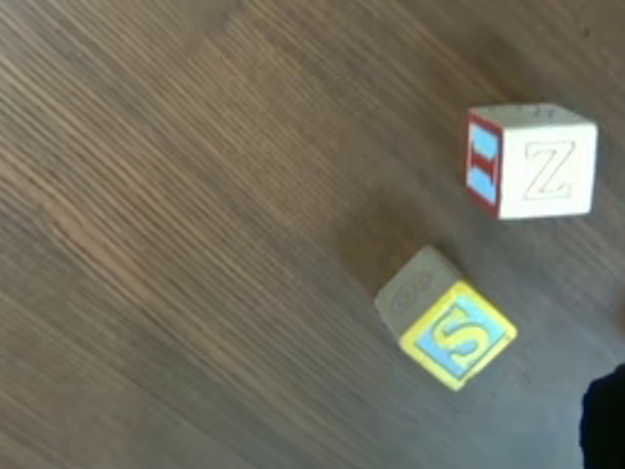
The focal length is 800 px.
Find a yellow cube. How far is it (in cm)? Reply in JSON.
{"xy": [452, 330], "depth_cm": 25.5}
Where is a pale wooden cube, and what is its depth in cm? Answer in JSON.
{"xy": [528, 138], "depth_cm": 24.2}
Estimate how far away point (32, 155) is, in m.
0.260
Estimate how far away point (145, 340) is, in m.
0.280
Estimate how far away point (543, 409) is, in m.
0.301
